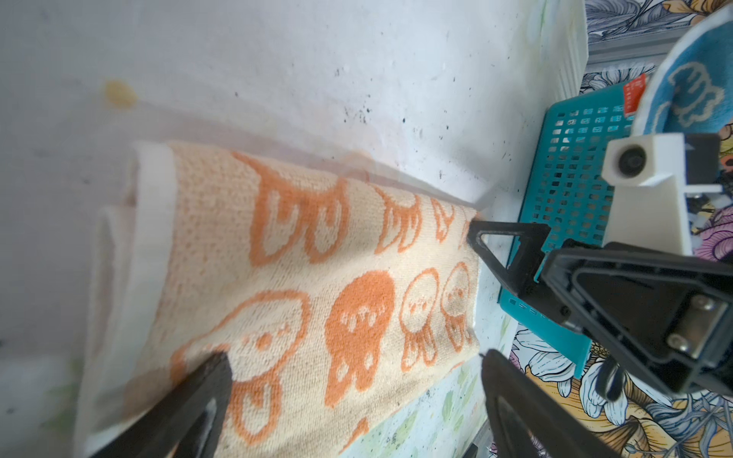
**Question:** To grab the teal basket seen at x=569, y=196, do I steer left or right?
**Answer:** right

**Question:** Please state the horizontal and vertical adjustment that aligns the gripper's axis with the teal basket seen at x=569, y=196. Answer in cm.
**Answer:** 26.8 centimetres to the right and 3.0 centimetres down

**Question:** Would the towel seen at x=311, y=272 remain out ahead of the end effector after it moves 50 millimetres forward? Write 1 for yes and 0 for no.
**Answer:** 0

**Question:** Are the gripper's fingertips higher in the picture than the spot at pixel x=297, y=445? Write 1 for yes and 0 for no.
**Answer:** 1

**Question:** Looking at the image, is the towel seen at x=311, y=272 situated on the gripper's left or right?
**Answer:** left

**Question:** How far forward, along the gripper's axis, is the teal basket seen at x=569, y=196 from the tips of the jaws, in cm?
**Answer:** about 23.5 centimetres

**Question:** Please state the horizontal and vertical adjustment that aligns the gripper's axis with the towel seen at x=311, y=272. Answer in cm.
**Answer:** 1.7 centimetres to the left and 2.5 centimetres up

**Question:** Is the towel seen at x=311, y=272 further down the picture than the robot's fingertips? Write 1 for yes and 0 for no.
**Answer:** 0

